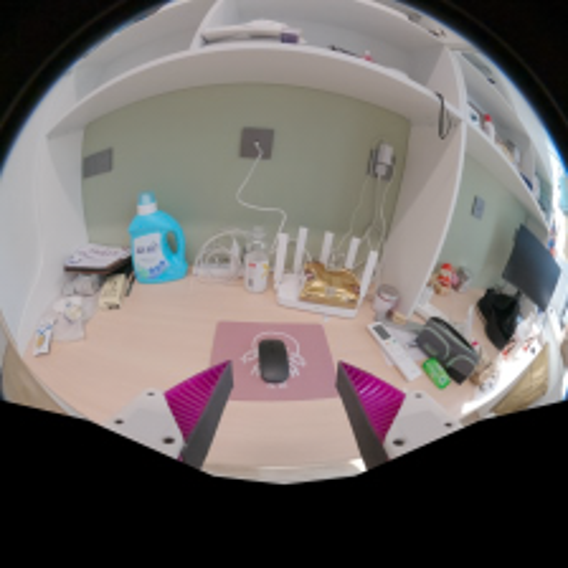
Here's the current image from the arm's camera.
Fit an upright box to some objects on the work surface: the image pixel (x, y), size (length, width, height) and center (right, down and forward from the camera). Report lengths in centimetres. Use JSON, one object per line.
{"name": "white remote control", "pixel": [406, 366], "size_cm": [18.6, 5.0, 2.4], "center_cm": [26.5, 16.7, 47.9]}

